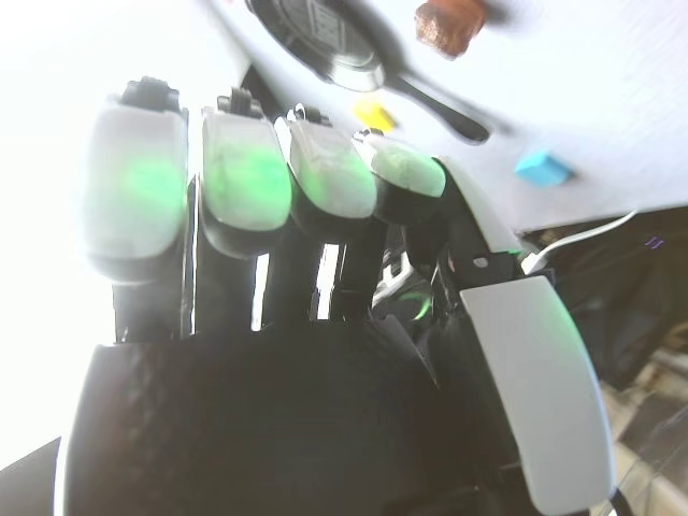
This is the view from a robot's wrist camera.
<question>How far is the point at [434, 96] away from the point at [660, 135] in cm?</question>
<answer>21.6 centimetres</answer>
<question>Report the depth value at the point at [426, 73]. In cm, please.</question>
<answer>34.8 centimetres</answer>
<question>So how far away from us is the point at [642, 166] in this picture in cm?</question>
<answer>31.3 centimetres</answer>
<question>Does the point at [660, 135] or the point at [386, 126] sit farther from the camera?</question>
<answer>the point at [386, 126]</answer>
